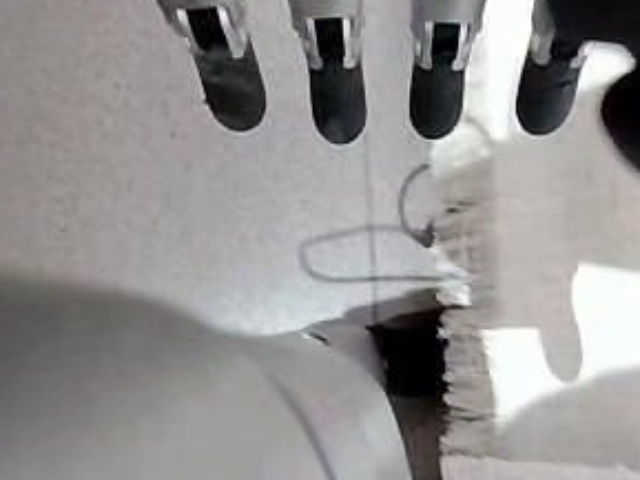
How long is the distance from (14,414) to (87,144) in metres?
0.547

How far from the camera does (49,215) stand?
0.616m

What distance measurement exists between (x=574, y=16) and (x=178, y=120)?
57.8 centimetres

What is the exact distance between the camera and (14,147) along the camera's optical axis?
2.035 ft

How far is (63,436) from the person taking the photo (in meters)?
0.112

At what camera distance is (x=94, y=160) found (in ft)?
2.033

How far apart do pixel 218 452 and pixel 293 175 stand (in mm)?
485

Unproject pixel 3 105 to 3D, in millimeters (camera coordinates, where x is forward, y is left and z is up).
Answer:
(622, 271, 114)

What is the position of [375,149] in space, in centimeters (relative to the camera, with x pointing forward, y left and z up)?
(61.0, -4.8, 7.8)

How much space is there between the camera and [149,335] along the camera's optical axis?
0.141 m

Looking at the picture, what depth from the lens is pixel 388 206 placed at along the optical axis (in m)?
0.602

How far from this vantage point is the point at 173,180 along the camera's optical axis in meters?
0.619

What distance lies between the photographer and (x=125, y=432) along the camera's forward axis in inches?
4.86

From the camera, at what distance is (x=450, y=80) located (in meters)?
0.186

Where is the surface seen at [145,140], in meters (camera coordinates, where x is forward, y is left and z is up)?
(0.621, 0.152, 0.085)
